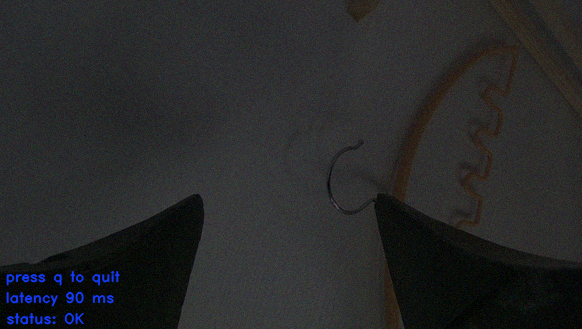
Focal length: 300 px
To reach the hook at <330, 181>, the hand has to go right.
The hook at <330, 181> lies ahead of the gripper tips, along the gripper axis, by 5.5 cm.
